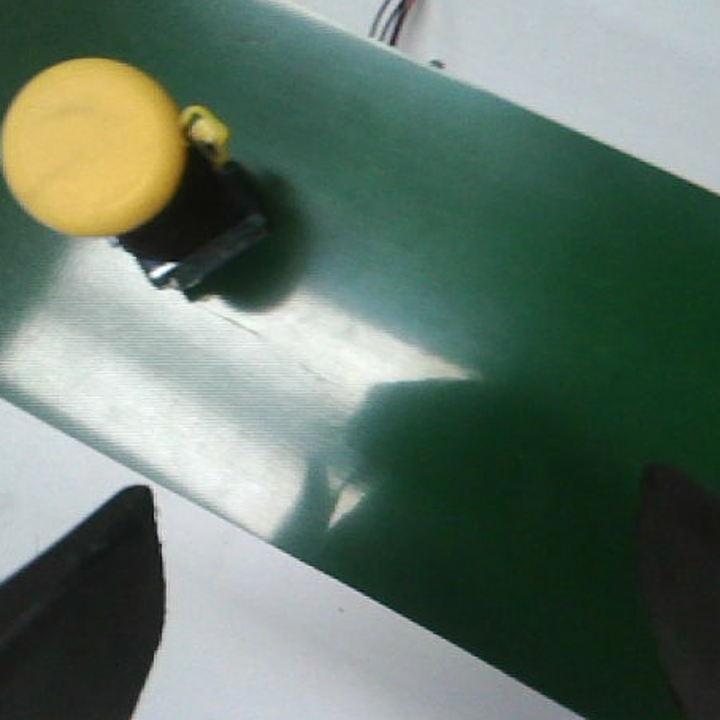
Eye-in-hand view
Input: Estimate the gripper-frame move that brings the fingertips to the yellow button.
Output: Move 6.1 cm to the left, 4.9 cm up and 6.1 cm forward.
